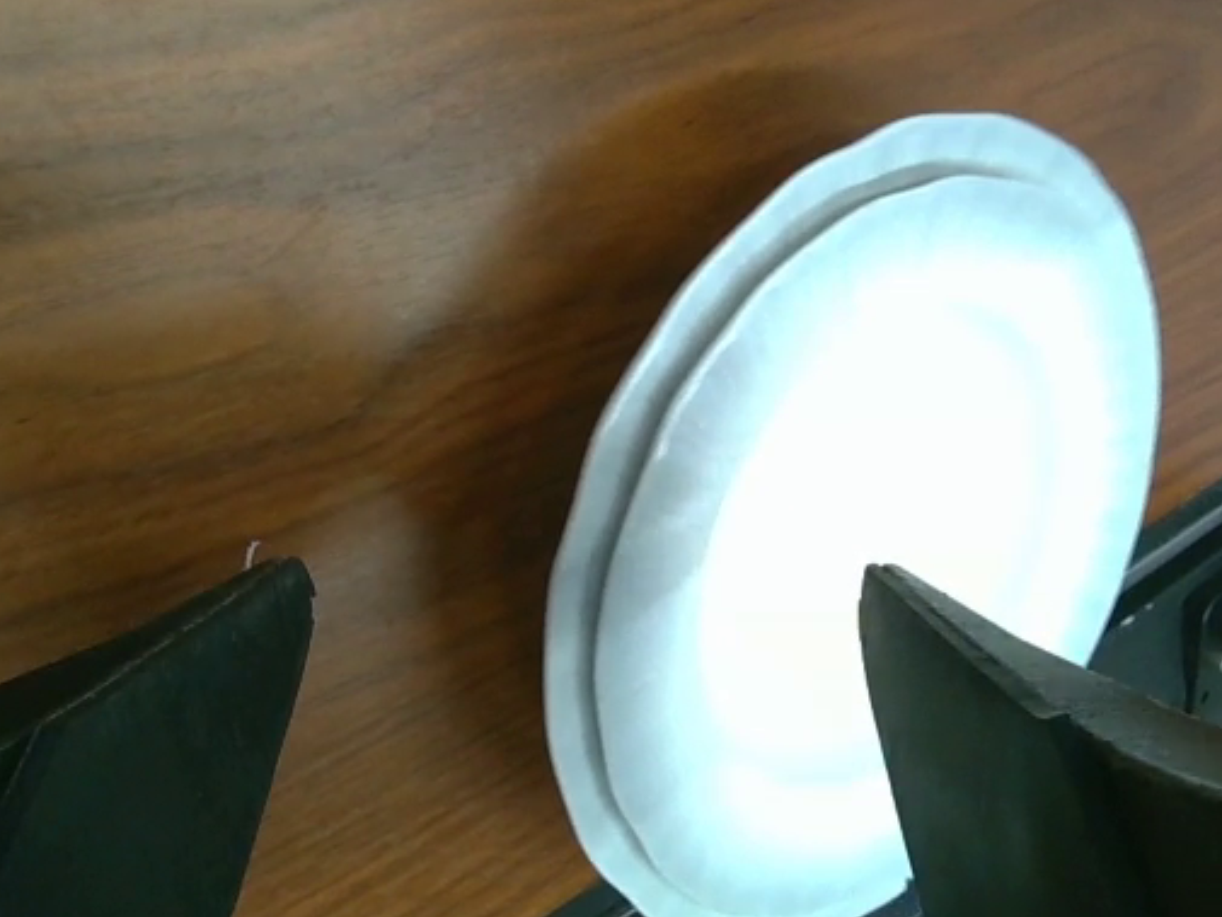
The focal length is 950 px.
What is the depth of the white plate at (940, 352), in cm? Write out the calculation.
True size ~ 19.6 cm
Opposite edges: (583, 849), (1109, 191)
Size in the image = sqrt((1109 - 583)**2 + (849 - 191)**2) = 842 px
Depth = focal length * true size / size in the image = 950 * 19.6 / 842 = 22.1 cm
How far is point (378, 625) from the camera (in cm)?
19.7
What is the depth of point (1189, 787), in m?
0.064
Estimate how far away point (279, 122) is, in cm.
16.2
